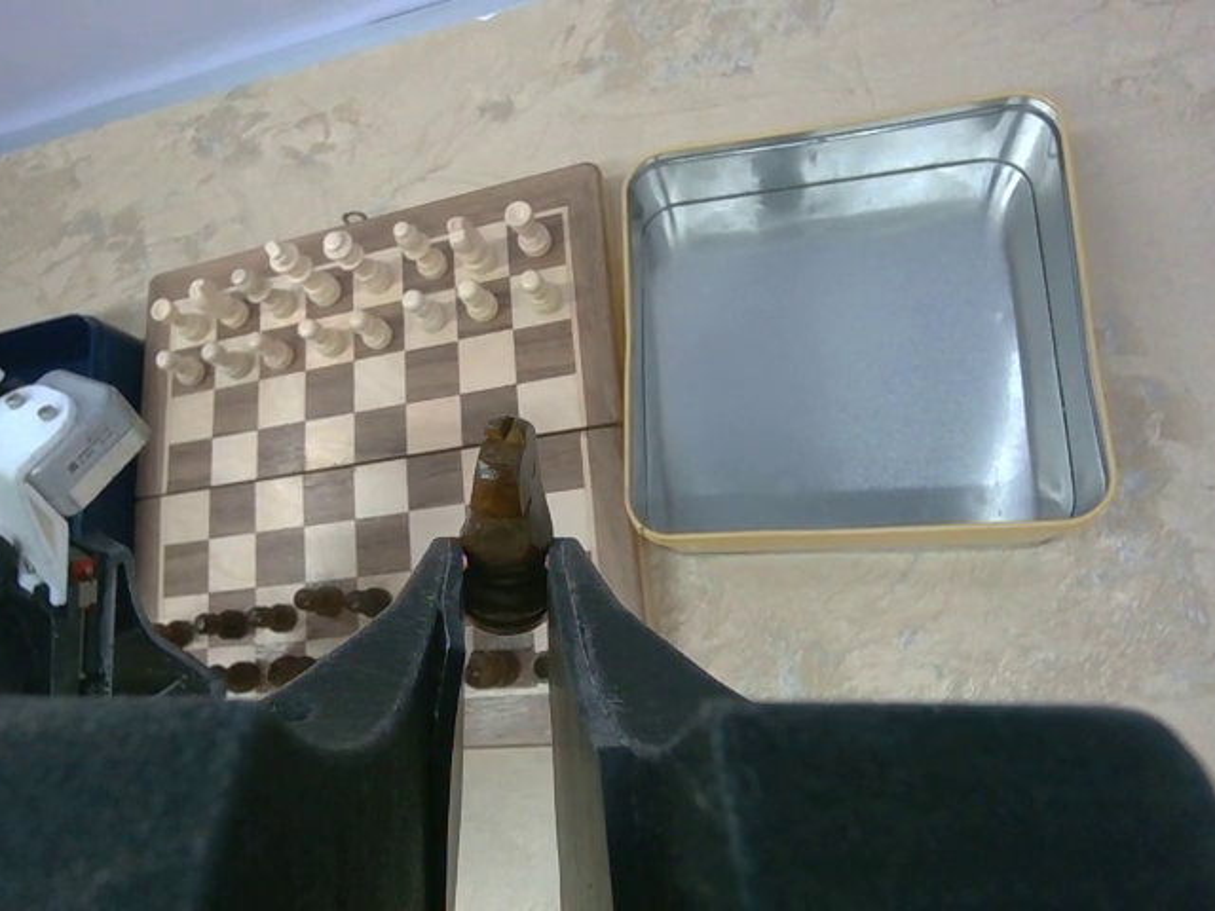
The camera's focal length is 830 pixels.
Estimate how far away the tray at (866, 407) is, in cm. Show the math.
Real size ≈ 18.8 cm
Edge pixels: (821, 132), (878, 545)
Size in pixels = sqrt((878 - 821)^2 + (545 - 132)^2) = 417 px
Distance from the camera = focal length * real size / size in pixels = 830 * 18.8 / 417 = 37.4 cm
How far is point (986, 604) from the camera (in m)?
0.349
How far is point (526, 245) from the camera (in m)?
0.420
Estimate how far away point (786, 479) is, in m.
0.383
